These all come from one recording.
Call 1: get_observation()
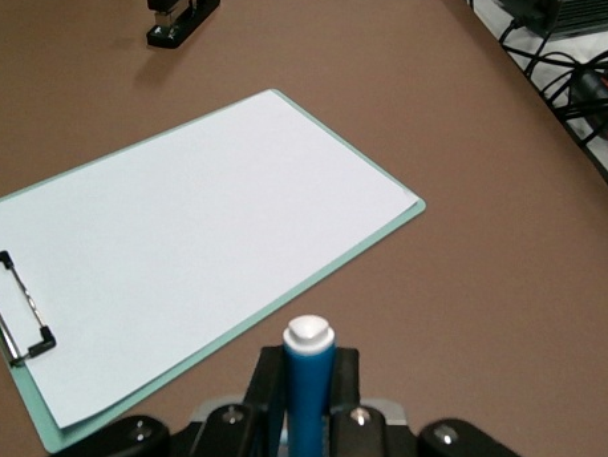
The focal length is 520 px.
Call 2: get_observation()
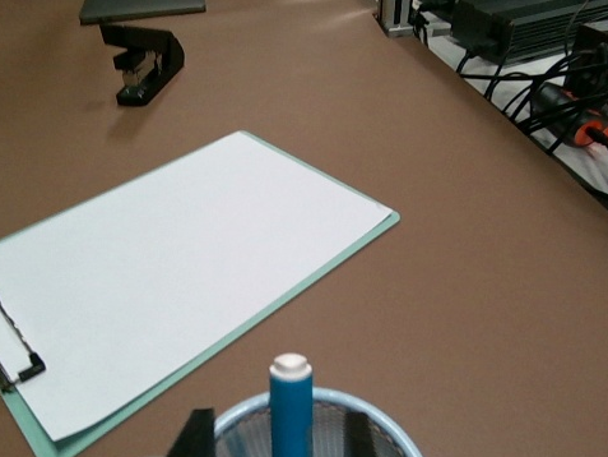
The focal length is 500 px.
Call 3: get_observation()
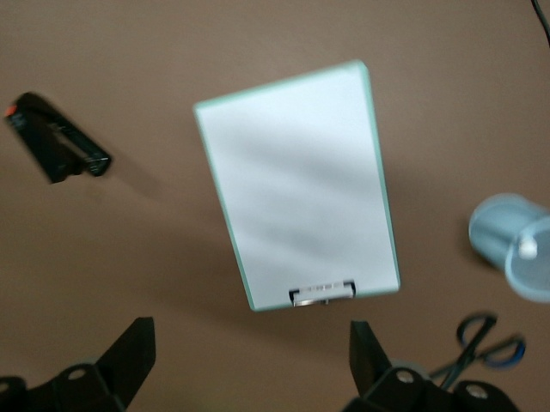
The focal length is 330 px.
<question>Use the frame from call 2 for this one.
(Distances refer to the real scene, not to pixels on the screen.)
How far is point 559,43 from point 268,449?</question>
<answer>Close to 710 millimeters.</answer>
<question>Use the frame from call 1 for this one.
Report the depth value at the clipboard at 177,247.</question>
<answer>That's 394 millimeters.</answer>
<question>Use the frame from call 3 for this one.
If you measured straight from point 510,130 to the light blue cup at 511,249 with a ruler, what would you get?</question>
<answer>155 millimeters or so.</answer>
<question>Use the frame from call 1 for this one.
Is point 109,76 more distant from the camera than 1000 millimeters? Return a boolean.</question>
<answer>False</answer>
